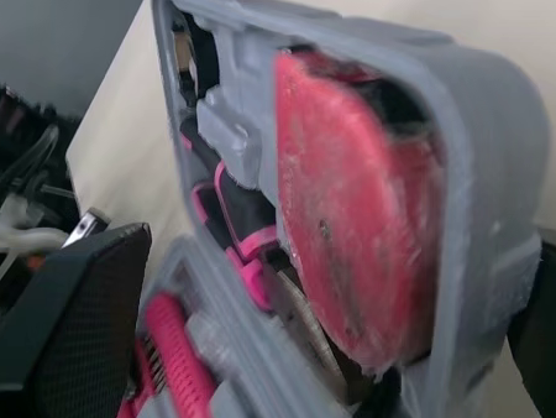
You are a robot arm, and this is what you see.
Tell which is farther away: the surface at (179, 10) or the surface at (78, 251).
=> surface at (179, 10)
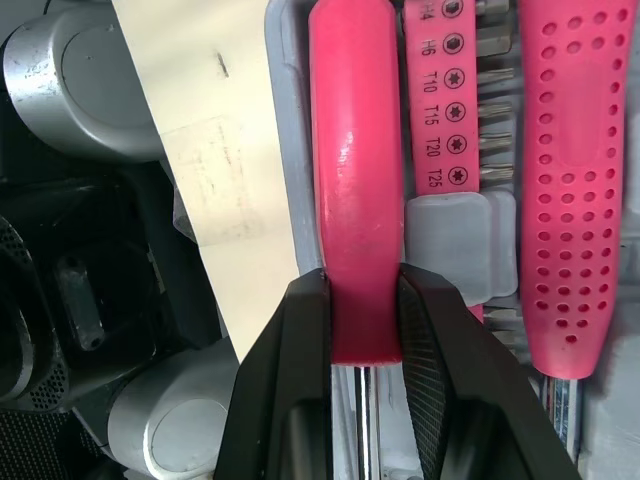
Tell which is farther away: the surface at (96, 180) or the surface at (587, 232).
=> surface at (96, 180)
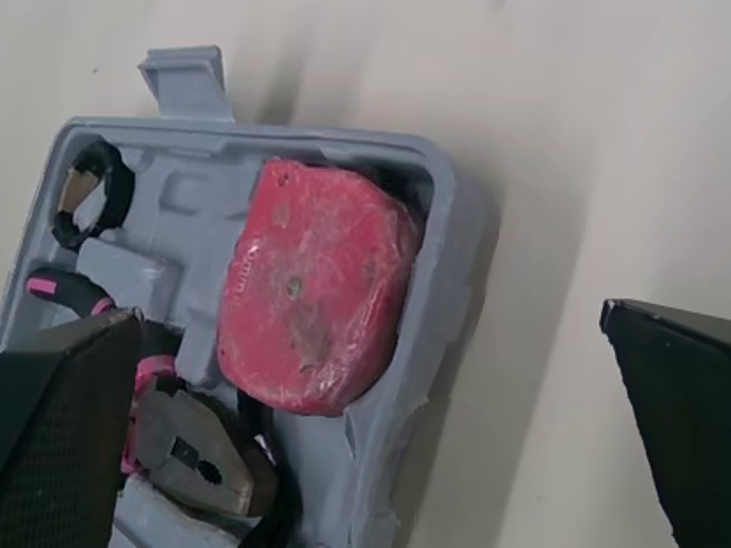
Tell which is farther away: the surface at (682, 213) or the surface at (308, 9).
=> surface at (308, 9)
